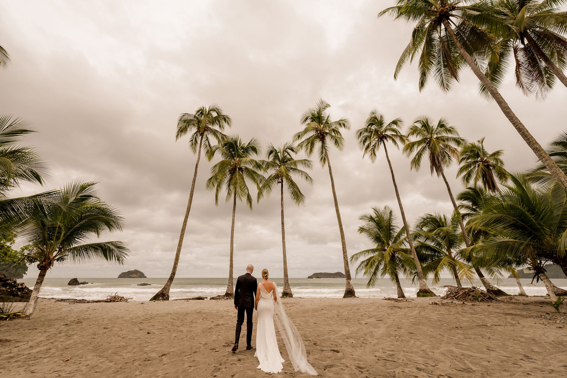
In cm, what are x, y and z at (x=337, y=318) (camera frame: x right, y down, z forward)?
(206, 497, 933)

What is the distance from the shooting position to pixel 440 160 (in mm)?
18844

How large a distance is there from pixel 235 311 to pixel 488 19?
15.9 m

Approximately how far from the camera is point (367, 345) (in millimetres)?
6164

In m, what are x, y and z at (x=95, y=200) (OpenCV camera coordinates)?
(-8.43, 0.53, 10.96)

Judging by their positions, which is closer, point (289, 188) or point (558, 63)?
point (558, 63)

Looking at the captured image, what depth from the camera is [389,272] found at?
2028 cm

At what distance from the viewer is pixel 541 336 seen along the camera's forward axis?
6.57 metres

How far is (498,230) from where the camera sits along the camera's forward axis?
981cm

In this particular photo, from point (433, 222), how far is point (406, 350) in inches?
761

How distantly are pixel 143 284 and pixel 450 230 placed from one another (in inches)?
2729

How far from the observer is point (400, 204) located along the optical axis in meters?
19.2

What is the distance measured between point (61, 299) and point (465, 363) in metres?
23.1

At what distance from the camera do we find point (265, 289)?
5473 mm

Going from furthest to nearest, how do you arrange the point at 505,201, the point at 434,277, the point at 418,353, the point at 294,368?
the point at 434,277, the point at 505,201, the point at 418,353, the point at 294,368

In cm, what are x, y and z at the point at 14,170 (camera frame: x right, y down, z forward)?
(-827, -56, 751)

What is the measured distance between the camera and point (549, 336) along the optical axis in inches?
259

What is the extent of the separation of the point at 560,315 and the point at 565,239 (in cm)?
400

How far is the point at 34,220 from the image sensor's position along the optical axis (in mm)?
9086

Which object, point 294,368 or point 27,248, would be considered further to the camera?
point 27,248

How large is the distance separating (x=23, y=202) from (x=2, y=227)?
5.99ft

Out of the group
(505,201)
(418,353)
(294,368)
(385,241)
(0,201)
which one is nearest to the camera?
(294,368)
